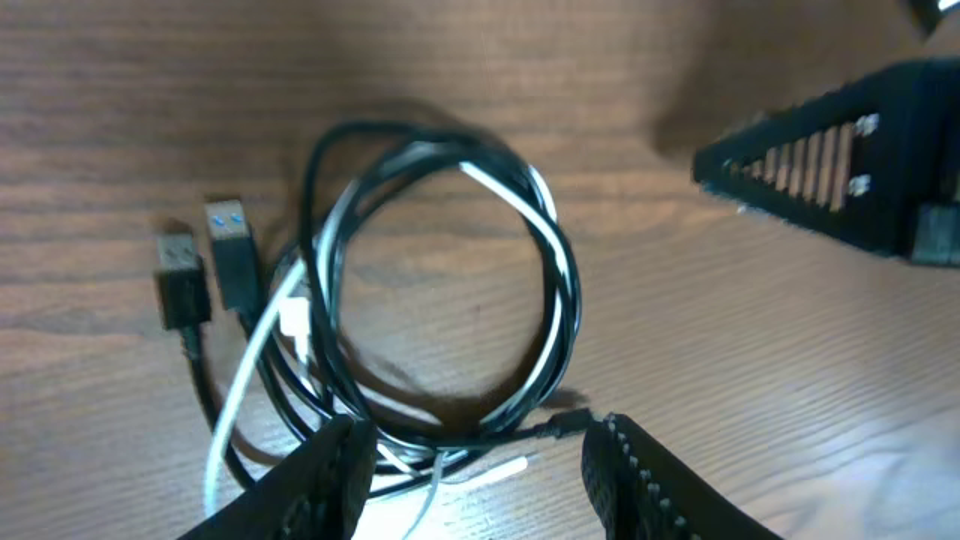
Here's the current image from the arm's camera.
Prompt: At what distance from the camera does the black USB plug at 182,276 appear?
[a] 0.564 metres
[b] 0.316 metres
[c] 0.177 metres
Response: c

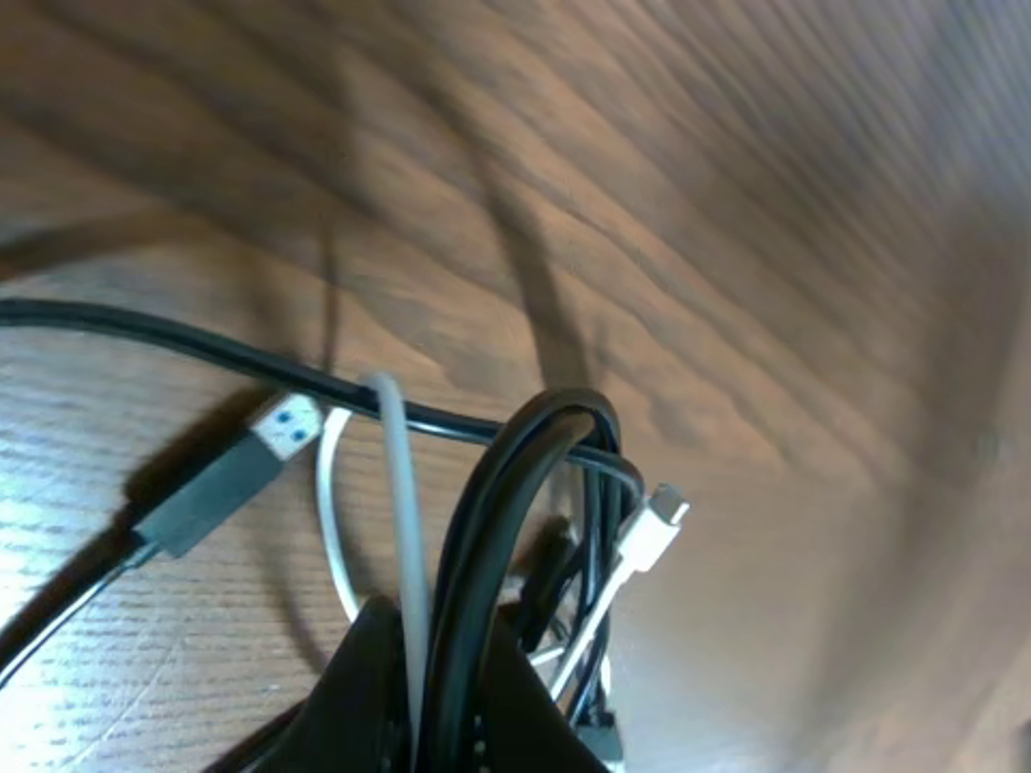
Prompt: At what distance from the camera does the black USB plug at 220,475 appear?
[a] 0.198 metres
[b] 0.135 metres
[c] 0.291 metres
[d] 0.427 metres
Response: b

